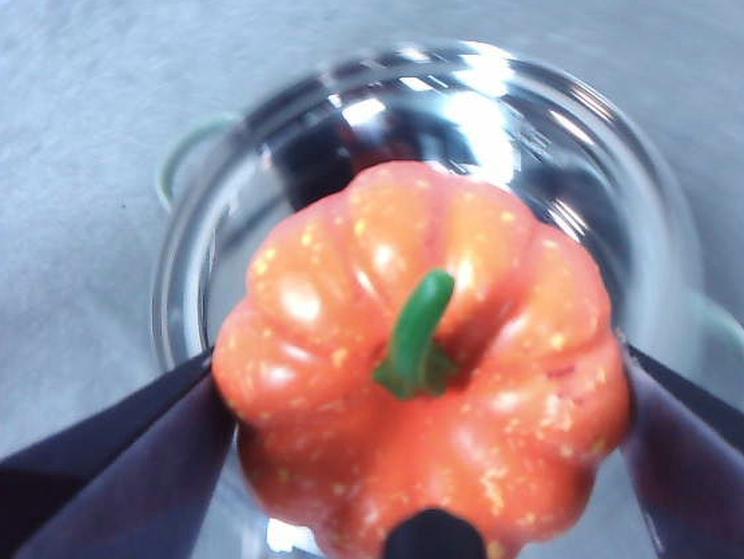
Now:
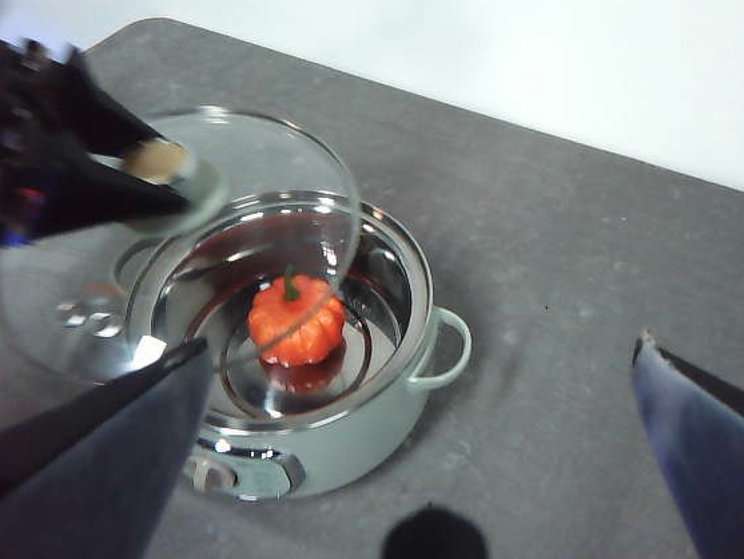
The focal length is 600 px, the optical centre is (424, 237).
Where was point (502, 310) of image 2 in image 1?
out of view
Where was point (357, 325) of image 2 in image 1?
hidden
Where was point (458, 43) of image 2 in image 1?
out of view
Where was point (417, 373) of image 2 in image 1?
hidden
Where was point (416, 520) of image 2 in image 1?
out of view
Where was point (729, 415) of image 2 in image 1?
on the gripper
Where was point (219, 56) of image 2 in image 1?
out of view
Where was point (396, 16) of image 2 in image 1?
out of view
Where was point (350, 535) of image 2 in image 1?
out of view
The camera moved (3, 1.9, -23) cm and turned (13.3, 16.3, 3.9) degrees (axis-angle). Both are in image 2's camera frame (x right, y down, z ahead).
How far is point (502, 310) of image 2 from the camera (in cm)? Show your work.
In image 1: out of view, so can't triangulate
Depth by eye ≈ 64.5 cm
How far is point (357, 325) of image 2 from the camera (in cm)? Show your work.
In image 1: hidden, so can't triangulate
Depth by eye ≈ 58.8 cm
